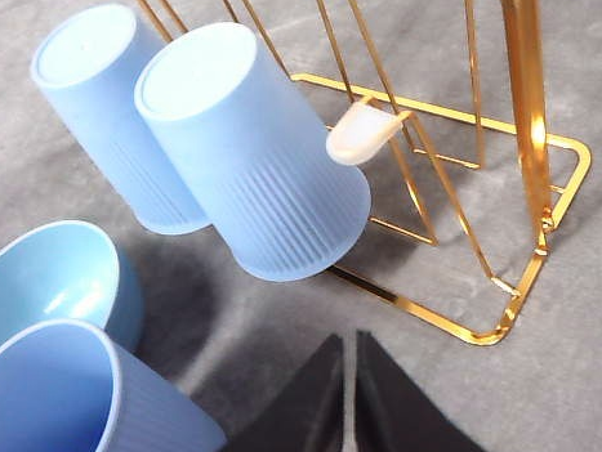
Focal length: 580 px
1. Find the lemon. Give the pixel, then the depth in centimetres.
Not found.
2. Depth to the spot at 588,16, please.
36.3 centimetres.
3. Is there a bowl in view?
Yes.
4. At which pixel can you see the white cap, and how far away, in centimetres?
365,133, 19.1 centimetres
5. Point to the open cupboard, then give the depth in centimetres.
Not in view.
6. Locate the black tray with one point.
No black tray in view.
